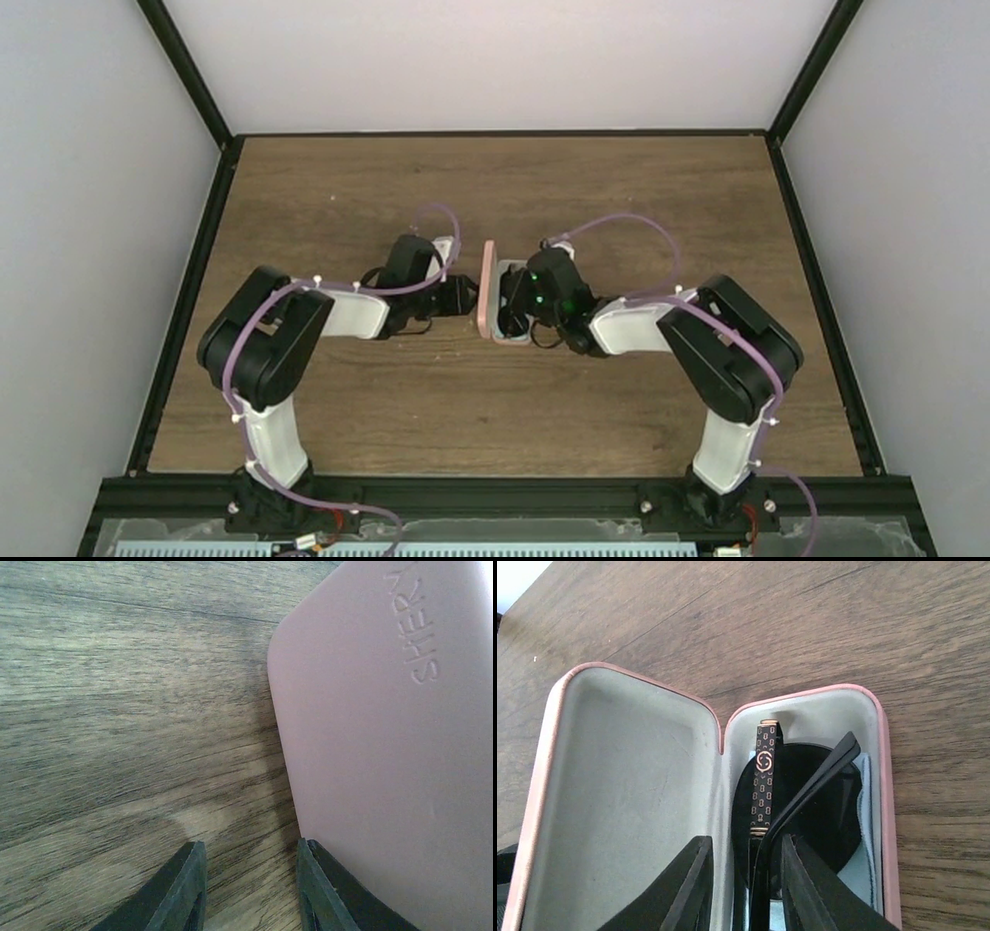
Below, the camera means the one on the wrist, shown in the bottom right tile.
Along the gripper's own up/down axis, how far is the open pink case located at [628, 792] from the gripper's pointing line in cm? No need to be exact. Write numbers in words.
up by one centimetre

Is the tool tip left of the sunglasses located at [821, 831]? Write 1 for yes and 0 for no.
1

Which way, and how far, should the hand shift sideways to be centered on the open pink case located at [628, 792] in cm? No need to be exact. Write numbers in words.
left by four centimetres

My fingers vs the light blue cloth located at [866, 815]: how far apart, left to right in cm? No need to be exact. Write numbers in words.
right by four centimetres

